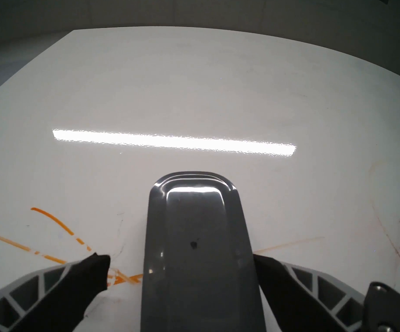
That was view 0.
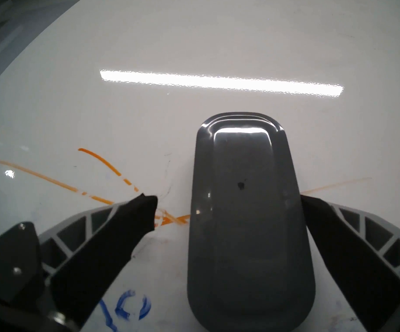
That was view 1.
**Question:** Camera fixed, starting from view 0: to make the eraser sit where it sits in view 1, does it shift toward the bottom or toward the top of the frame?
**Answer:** Toward the top

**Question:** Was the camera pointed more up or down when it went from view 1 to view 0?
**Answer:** Up

